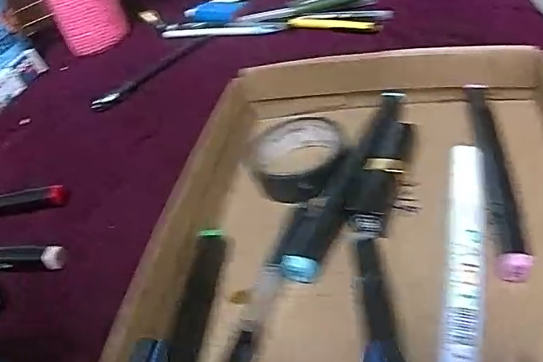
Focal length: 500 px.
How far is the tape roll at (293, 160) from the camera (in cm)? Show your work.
True span ≈ 5.5 cm
Edges: (256, 180), (343, 137)
Span in the image = √((343 - 256)² + (180 - 137)²) = 97 px
Depth = focal length · true span / span in the image = 500 · 5.5 / 97 = 28.4 cm
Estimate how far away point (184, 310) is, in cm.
22.7
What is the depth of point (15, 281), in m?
0.304
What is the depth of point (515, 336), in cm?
17.8
